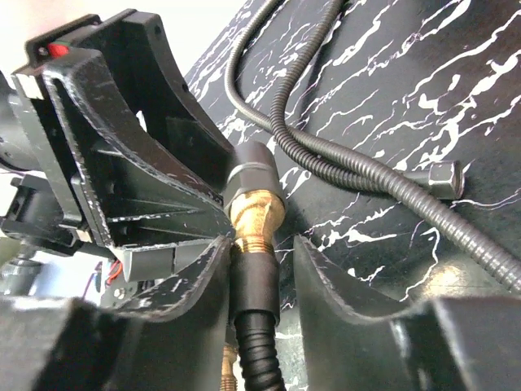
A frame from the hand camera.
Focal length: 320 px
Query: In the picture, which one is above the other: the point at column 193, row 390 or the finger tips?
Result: the finger tips
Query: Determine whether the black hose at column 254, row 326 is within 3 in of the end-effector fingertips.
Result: yes
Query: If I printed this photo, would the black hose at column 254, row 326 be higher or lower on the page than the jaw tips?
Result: lower
